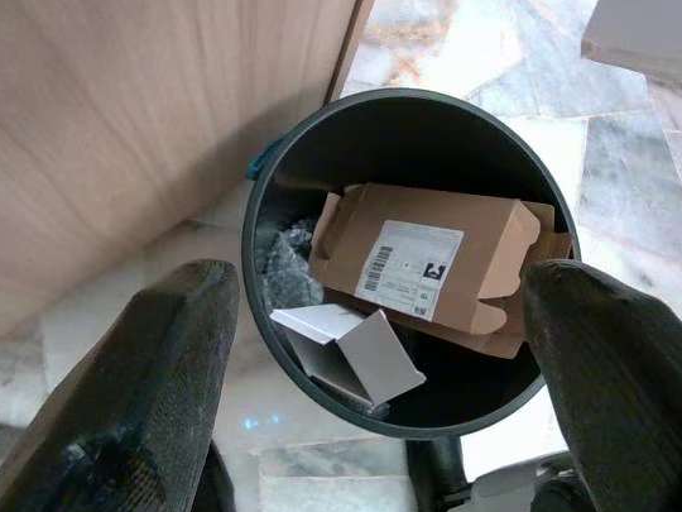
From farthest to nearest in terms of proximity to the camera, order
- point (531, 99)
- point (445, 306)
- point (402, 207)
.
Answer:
1. point (531, 99)
2. point (402, 207)
3. point (445, 306)

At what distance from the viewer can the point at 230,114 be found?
1.306 ft

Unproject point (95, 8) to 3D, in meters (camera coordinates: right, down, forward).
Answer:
(-0.104, -0.105, 0.211)

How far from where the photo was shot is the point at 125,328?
69 mm

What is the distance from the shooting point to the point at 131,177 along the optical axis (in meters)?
0.377

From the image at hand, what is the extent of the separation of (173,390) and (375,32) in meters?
0.816

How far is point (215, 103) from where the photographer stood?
365mm

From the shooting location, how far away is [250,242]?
0.386 meters

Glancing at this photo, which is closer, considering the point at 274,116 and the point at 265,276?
the point at 274,116

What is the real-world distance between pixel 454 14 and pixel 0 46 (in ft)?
2.551

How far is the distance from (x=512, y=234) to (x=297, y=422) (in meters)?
0.347

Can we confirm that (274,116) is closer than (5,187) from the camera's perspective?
No

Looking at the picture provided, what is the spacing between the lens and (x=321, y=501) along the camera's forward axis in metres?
0.619

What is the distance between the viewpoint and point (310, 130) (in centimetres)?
42.0

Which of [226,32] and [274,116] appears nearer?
[226,32]

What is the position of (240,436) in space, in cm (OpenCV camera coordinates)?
(-12.0, 21.5, 61.7)

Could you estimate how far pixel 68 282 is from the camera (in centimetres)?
48.5

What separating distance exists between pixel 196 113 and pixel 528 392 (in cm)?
34.2

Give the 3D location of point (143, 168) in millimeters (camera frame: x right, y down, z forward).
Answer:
(-148, -65, 378)

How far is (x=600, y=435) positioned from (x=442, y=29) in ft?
2.792

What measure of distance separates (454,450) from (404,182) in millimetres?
331

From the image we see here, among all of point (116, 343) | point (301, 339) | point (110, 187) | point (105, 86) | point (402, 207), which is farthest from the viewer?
point (402, 207)

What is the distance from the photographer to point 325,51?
41.8cm
